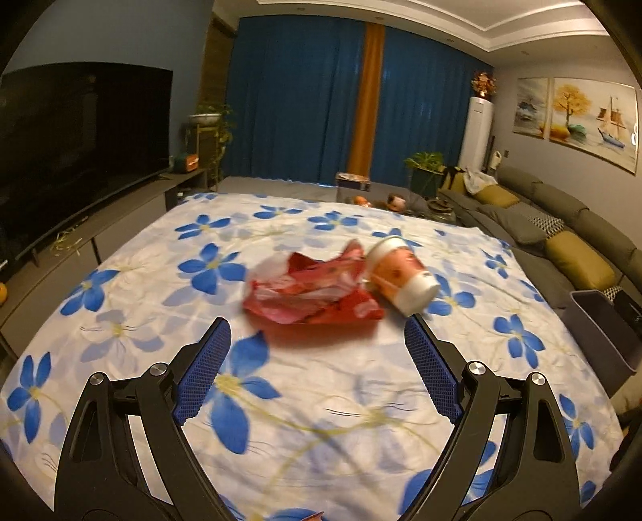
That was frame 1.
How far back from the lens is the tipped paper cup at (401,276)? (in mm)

About 253 millimetres

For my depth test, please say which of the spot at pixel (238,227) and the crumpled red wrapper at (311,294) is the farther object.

The spot at pixel (238,227)

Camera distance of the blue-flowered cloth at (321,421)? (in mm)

About 154 millimetres

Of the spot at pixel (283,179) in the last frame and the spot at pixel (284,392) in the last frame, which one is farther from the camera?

The spot at pixel (283,179) in the last frame

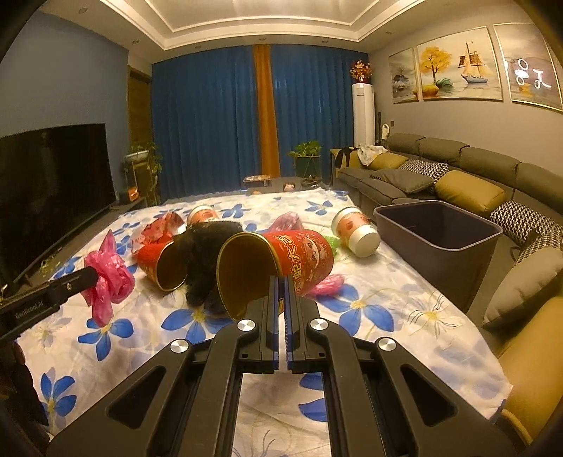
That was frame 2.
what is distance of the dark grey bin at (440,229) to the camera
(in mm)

About 447 millimetres

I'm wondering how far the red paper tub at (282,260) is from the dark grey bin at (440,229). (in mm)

About 517 millimetres

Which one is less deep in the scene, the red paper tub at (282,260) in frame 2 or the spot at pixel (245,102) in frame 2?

The red paper tub at (282,260) in frame 2

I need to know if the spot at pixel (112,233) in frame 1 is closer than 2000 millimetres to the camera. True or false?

True

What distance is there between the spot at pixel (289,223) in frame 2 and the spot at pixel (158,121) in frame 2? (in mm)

About 3605 millimetres

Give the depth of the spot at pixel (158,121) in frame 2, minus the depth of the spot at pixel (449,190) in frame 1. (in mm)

477 millimetres

